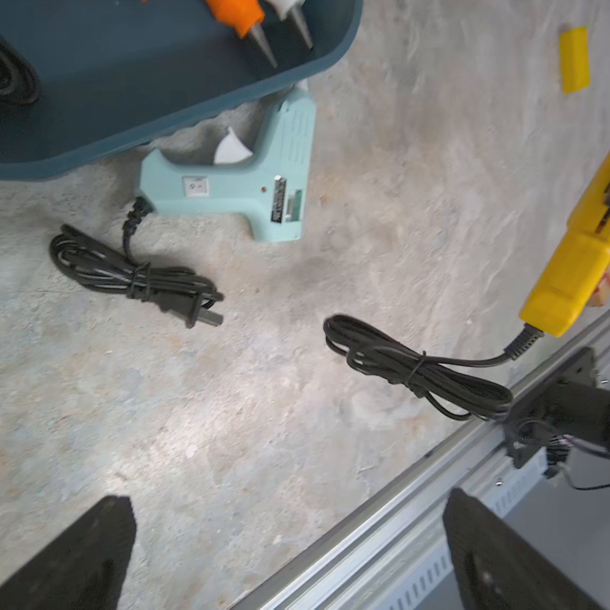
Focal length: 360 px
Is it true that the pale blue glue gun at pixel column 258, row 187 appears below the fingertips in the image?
No.
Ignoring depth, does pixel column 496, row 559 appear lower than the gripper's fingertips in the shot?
Yes.
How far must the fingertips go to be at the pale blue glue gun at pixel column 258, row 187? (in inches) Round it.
Around 7 inches.
